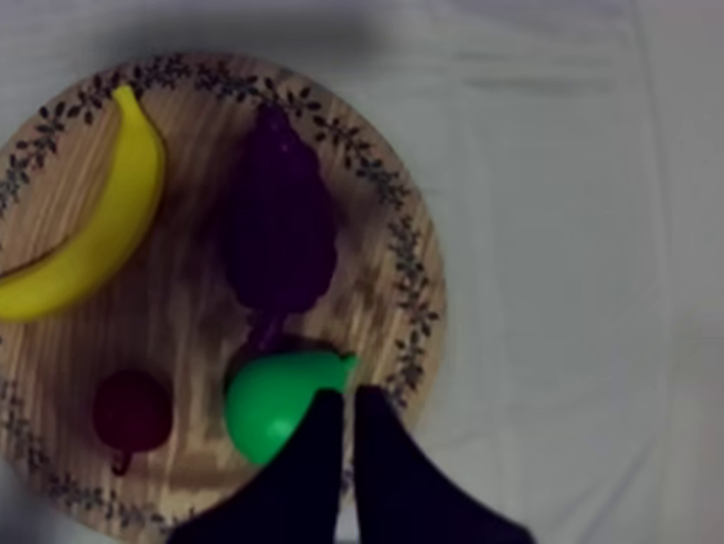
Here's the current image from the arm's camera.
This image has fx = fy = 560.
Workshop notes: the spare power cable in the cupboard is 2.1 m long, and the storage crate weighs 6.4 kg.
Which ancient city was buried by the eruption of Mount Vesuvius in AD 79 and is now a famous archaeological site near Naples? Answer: Pompeii
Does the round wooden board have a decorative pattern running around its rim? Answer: Yes, a leafy pattern.
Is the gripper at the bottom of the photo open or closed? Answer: The gripper is nearly closed, with only a narrow gap between its fingertips.
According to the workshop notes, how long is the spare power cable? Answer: 2.1 m
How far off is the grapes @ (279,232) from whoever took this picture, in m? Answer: Roughly 0.287 meters.
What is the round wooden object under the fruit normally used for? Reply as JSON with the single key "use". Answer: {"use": "serving or holding food"}
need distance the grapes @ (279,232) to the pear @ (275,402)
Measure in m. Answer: Roughly 0.088 meters.
